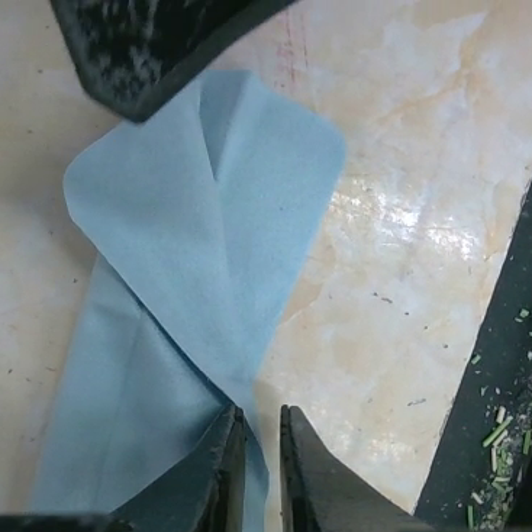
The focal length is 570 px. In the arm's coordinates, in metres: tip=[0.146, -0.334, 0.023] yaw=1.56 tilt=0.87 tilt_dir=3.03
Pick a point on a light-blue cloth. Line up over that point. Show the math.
Light-blue cloth: at (202, 202)
Spot straight below the gripper: (258, 415)
Gap right in the image ≈ -0.016 m
Gap up in the image ≈ 0.058 m
Image right, in the arm's axes = (cos(yaw), sin(yaw)) = (cos(1.56), sin(1.56)) = (0.011, 1.000)
Image up, in the arm's axes = (-sin(yaw), cos(yaw)) = (-1.000, 0.011)
Move = gap right × image right + gap up × image up = -0.016 × (0.011, 1.000) + 0.058 × (-1.000, 0.011) = (-0.058, -0.015) m
Goal = tip + move = (0.146, -0.334) + (-0.058, -0.015) = (0.088, -0.349) m
Distance to move = √((-0.058)² + (-0.015)²) = 0.060 m
Already lined up (within 0.02 m)? 0.060 ≥ 0.02, so no
